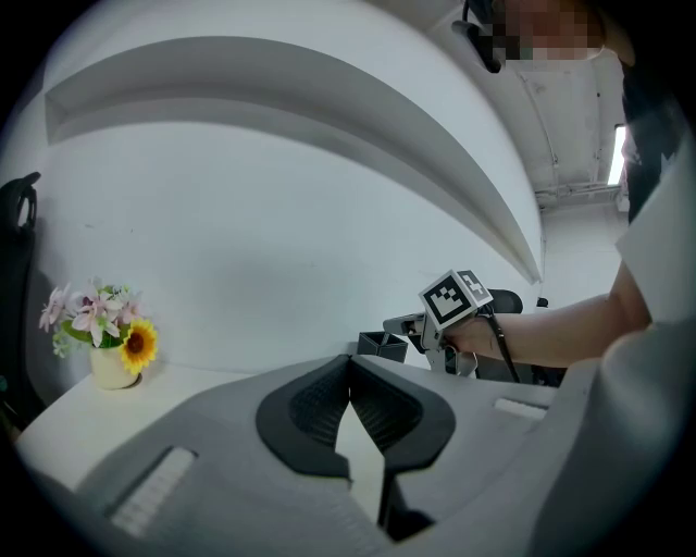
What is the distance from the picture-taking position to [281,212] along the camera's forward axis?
33.5 centimetres

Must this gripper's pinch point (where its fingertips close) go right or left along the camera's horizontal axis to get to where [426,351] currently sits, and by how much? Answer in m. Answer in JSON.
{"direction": "right", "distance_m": 0.122}

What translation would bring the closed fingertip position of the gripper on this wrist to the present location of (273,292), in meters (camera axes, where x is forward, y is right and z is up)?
(0.229, -0.170, 0.020)

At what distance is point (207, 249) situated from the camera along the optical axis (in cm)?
27.3

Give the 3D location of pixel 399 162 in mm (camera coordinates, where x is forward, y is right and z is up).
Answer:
(473, 173, 385)

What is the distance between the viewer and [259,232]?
1.044 ft

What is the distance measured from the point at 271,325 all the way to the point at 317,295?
0.411 ft

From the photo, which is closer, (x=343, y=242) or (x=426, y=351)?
(x=426, y=351)

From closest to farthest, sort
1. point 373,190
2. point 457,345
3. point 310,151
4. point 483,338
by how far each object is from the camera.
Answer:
point 483,338 < point 457,345 < point 310,151 < point 373,190

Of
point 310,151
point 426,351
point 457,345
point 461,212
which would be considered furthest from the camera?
point 461,212

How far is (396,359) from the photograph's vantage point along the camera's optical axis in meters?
0.345

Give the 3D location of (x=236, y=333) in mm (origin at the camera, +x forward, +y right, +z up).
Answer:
(306, -242, -123)

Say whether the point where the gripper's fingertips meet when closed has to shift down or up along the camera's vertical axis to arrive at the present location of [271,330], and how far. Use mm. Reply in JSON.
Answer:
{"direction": "down", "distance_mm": 66}

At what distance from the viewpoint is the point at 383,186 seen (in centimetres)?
45.0

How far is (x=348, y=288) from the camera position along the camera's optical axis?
0.417 metres

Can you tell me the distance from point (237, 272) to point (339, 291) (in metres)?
0.237

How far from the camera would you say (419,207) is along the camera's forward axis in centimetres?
51.9

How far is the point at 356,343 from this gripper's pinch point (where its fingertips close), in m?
0.351

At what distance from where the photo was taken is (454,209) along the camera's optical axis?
62.2 cm

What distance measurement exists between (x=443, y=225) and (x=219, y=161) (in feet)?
2.429

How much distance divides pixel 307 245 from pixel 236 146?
295 mm

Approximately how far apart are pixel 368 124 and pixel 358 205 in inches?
11.08

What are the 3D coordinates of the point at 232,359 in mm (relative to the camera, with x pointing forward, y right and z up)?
(300, -260, -186)

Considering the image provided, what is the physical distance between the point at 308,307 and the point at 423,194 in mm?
545

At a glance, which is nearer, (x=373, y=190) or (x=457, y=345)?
(x=457, y=345)

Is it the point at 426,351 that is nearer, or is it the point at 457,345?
the point at 457,345

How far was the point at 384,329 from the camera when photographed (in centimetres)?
30.5
